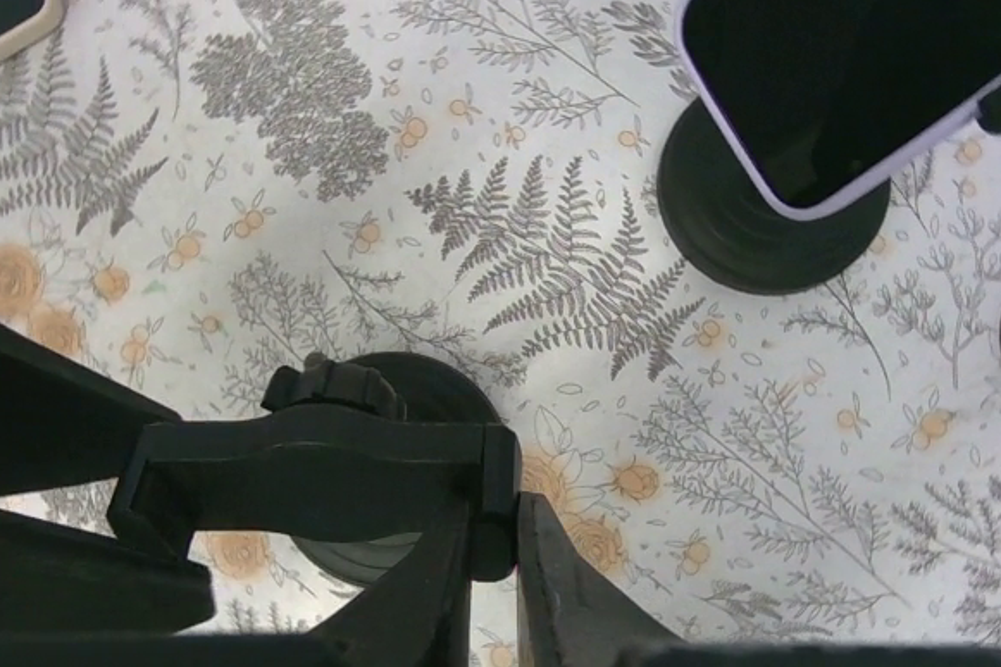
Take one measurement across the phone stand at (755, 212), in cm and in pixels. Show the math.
Actual span ≈ 10.4 cm
Edges: (658, 171), (857, 256)
Apparent span = √((857 - 658)² + (256 - 171)²) = 216 px
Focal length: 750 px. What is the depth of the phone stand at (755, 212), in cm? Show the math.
Depth = focal length · actual span / apparent span = 750 · 10.4 / 216 = 36.1 cm
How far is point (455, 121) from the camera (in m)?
0.382
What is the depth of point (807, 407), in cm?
36.2
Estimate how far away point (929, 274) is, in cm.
36.6
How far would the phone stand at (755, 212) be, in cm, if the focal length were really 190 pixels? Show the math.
Depth = focal length · actual span / apparent span = 190 · 10.4 / 216 = 9.1 cm
